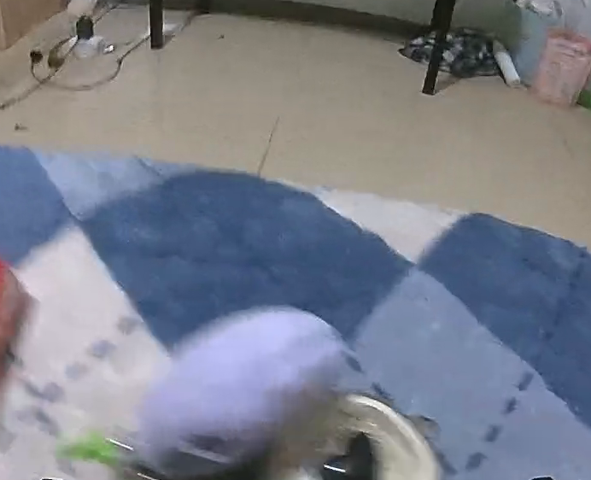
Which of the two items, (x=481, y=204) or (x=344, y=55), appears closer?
(x=481, y=204)

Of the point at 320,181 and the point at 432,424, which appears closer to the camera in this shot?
the point at 432,424

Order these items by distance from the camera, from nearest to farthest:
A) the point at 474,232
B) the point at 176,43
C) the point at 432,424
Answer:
1. the point at 432,424
2. the point at 474,232
3. the point at 176,43

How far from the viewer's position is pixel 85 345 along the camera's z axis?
18.6 cm

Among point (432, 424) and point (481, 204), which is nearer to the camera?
point (432, 424)

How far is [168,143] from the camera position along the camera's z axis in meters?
1.26

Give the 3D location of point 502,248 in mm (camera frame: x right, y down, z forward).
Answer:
(95, 2, 232)

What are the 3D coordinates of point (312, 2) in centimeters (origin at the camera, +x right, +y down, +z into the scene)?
(6.3, -90.5, 187.1)

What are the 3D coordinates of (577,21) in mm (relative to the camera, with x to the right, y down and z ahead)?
(1034, -857, 1661)

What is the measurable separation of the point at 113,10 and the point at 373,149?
4.116 ft

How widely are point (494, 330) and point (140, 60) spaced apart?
5.265 ft

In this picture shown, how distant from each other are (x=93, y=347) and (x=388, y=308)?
114 mm

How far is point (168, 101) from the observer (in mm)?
1394

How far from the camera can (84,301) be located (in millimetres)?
199

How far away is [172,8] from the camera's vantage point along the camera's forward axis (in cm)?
190.3

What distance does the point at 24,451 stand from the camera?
15.6 centimetres

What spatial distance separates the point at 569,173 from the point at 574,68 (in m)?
0.48

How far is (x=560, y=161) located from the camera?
1.42 metres

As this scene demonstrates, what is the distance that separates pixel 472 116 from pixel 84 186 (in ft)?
4.82

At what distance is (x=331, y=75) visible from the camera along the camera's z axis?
158.8cm

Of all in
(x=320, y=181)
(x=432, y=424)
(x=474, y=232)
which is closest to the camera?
(x=432, y=424)

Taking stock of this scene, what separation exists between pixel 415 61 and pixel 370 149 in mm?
607

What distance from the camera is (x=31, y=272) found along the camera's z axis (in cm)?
20.8
